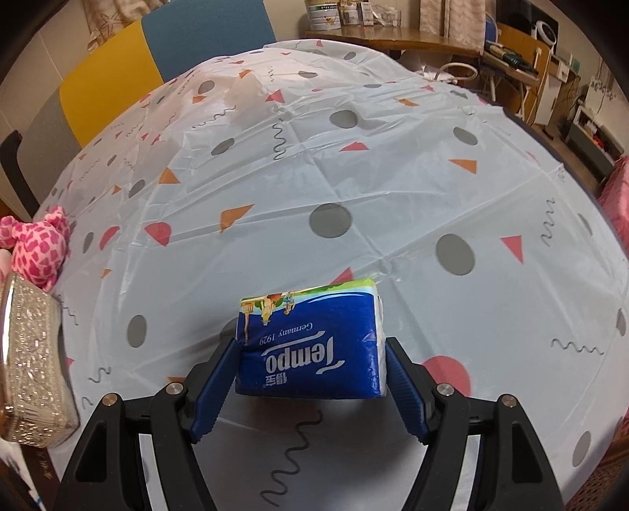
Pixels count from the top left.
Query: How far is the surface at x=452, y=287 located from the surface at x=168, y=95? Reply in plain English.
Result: The surface at x=452, y=287 and the surface at x=168, y=95 sit about 598 millimeters from each other.
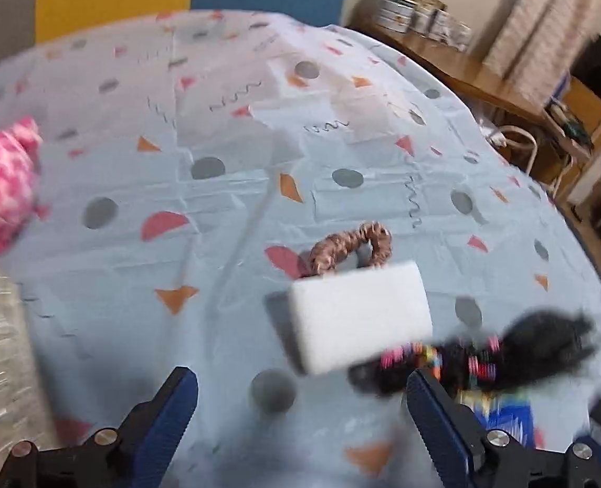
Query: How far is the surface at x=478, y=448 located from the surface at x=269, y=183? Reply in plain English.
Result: The surface at x=478, y=448 and the surface at x=269, y=183 sit about 247 millimeters from each other.
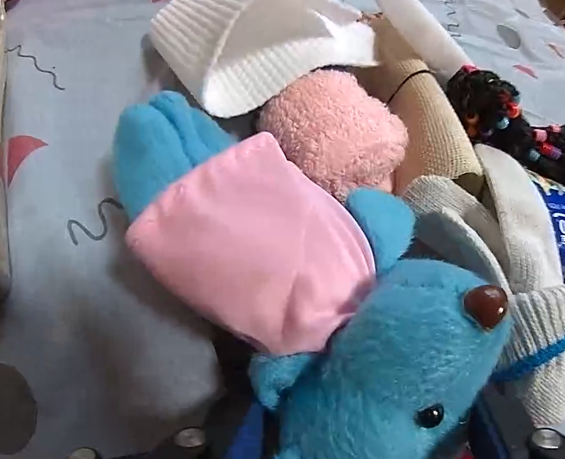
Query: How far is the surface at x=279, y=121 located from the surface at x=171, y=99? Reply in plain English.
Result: The surface at x=279, y=121 and the surface at x=171, y=99 sit about 47 millimeters from each other.
